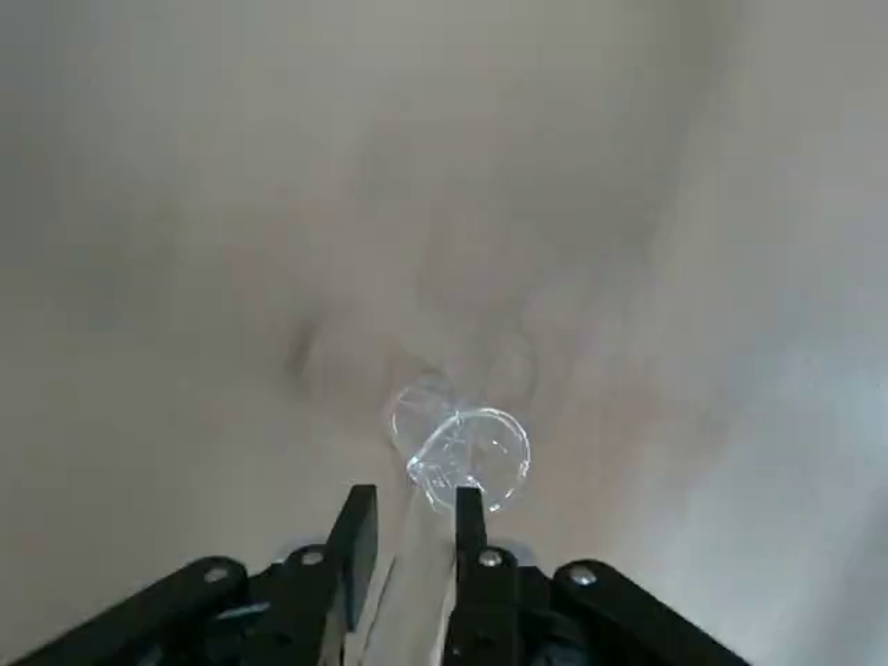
Question: To have my jaws aim straight at the tube located at x=412, y=583, which way in my camera view: up or down?
Answer: Down.

Question: Looking down from my wrist, is the tube located at x=412, y=583 off to my left? True or false?
Answer: True

